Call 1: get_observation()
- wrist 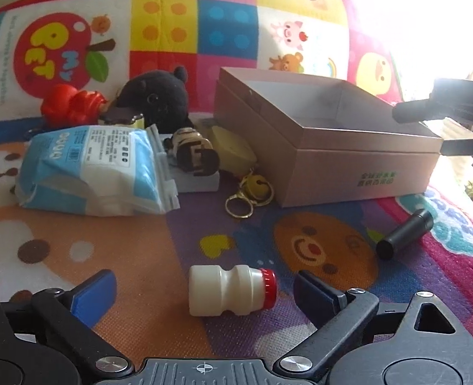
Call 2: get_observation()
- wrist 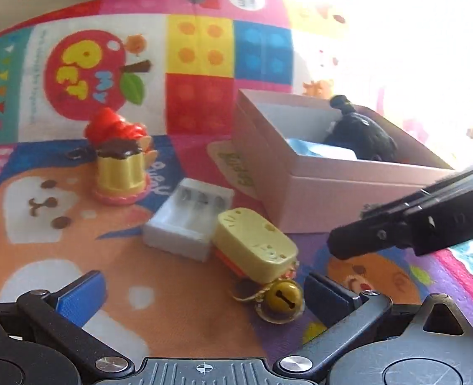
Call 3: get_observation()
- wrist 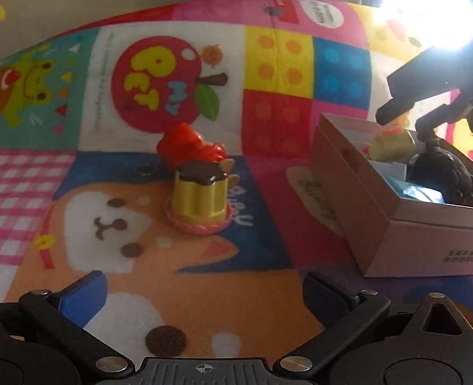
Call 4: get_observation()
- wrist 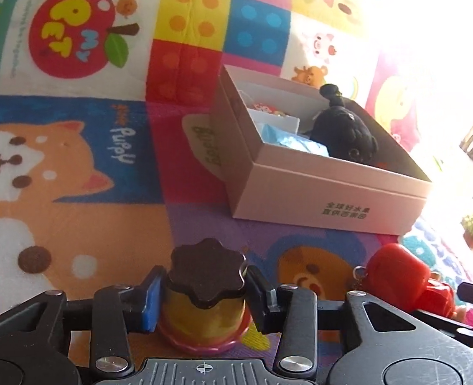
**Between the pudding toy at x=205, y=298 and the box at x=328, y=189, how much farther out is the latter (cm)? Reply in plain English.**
Relative to the camera, the box at x=328, y=189 is deeper than the pudding toy at x=205, y=298 by 12.2 cm.

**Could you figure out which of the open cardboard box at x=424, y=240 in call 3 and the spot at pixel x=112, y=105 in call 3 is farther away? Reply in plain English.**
From the camera's viewpoint, the farther of the open cardboard box at x=424, y=240 in call 3 and the spot at pixel x=112, y=105 in call 3 is the spot at pixel x=112, y=105 in call 3.

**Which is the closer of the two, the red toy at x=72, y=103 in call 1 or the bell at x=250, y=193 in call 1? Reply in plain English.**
Between the red toy at x=72, y=103 in call 1 and the bell at x=250, y=193 in call 1, the lens is nearest to the bell.

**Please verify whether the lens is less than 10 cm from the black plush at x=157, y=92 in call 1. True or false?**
False

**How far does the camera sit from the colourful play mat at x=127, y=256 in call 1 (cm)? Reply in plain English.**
From where the picture was taken, the colourful play mat at x=127, y=256 in call 1 is about 18.0 cm away.

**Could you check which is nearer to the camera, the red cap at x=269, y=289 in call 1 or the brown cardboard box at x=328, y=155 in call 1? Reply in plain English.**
For the red cap at x=269, y=289 in call 1 versus the brown cardboard box at x=328, y=155 in call 1, closer to the camera is the red cap.

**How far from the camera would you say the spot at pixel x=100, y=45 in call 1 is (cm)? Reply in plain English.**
From the lens, the spot at pixel x=100, y=45 in call 1 is about 36.3 cm away.

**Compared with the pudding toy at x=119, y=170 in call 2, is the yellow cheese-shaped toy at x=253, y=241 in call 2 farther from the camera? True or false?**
False

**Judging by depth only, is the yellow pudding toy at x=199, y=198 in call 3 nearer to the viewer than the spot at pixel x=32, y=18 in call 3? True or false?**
True

